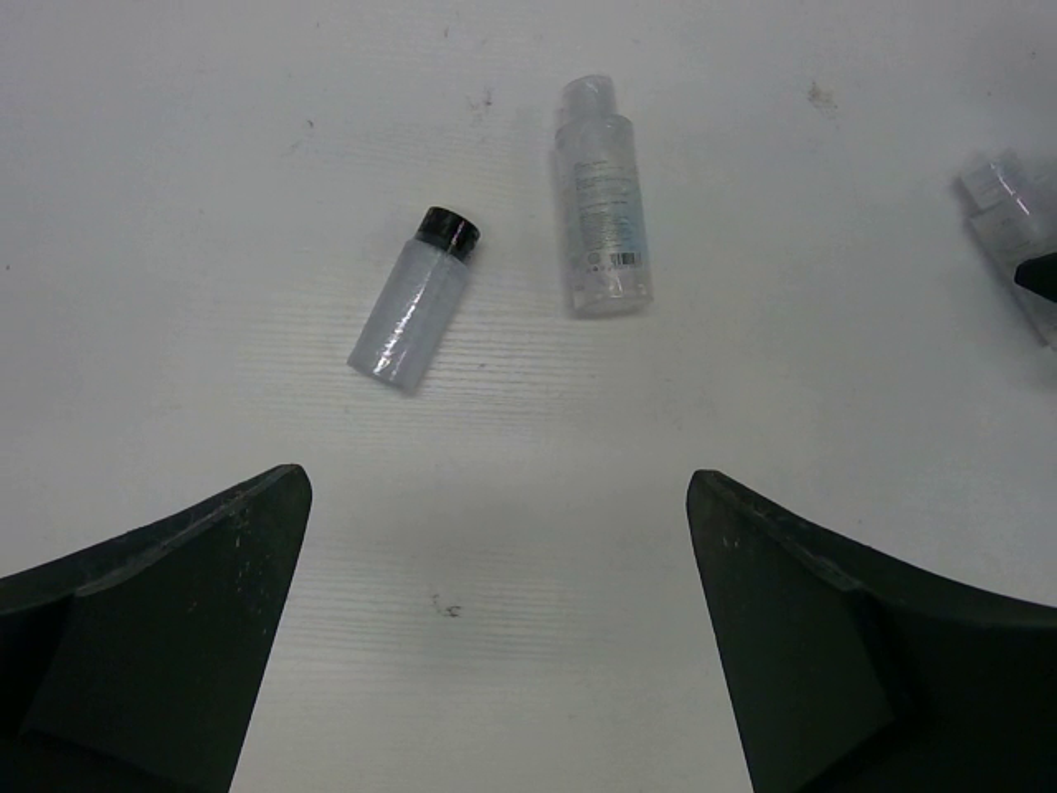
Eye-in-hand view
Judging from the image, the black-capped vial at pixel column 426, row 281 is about 0.090 meters long.
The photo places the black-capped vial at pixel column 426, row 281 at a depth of 0.313 meters.
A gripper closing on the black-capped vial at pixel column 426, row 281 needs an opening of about 0.036 meters.
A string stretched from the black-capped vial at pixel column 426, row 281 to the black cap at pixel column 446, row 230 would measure 0.027 meters.
